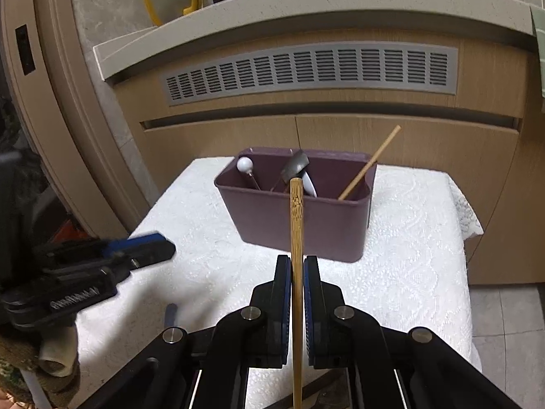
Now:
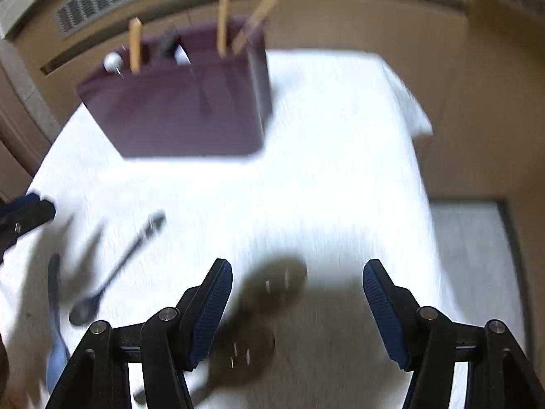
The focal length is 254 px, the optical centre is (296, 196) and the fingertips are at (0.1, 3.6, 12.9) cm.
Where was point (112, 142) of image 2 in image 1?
[236, 228]
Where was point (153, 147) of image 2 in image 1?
[273, 242]
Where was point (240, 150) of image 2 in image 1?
[346, 259]
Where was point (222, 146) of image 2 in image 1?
[333, 254]
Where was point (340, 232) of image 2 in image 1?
[411, 321]
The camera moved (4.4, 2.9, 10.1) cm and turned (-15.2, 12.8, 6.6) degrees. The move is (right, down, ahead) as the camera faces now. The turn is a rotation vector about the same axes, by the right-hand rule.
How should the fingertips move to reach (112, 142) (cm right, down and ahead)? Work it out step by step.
Same point in image 1: (236, 228)
Lens distortion: too large to triangulate
Depth by eye ≈ 21.6 cm
Right of the camera ≈ -19.9 cm
Down from the camera ≈ -5.8 cm
Offset = (right, down, depth) - fingertips = (-19.9, -5.8, 21.6) - (0.1, 3.6, 12.9) = (-20.0, -9.4, 8.7) cm
Is that point where the fingertips would close? no
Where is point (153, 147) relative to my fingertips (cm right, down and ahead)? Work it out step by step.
Same point in image 1: (273, 242)
Lens distortion: too large to triangulate
Depth by eye ≈ 21.7 cm
Right of the camera ≈ -14.0 cm
Down from the camera ≈ -4.7 cm
Offset = (right, down, depth) - fingertips = (-14.0, -4.7, 21.7) - (0.1, 3.6, 12.9) = (-14.1, -8.3, 8.8) cm
Is that point where the fingertips would close? no
